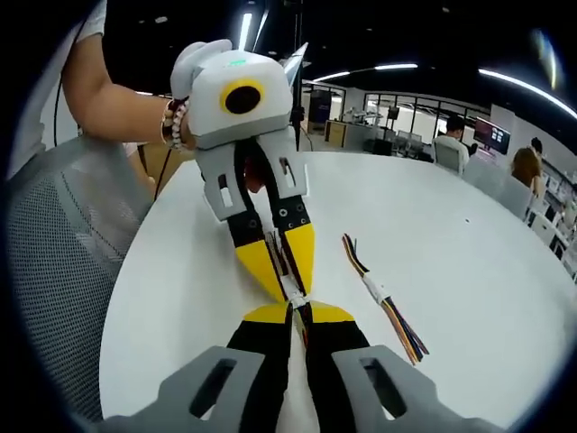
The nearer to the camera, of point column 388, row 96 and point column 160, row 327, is point column 160, row 327.
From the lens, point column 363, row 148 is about 450.9 cm away.
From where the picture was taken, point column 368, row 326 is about 12.7 cm away.
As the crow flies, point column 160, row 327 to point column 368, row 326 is 16.7 cm.
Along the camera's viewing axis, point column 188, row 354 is 9.5 cm out.
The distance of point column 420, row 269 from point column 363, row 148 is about 503.4 cm.
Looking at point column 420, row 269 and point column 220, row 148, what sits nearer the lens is point column 220, row 148.
